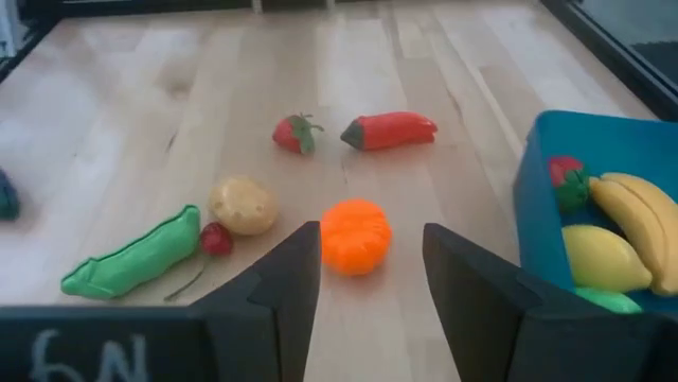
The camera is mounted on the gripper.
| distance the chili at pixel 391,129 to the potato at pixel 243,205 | 15 cm. |
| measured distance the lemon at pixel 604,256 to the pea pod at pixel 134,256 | 30 cm. |
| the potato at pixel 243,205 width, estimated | 5 cm. |
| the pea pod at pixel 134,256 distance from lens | 23 cm. |
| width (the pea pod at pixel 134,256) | 3 cm. |
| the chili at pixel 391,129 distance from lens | 30 cm. |
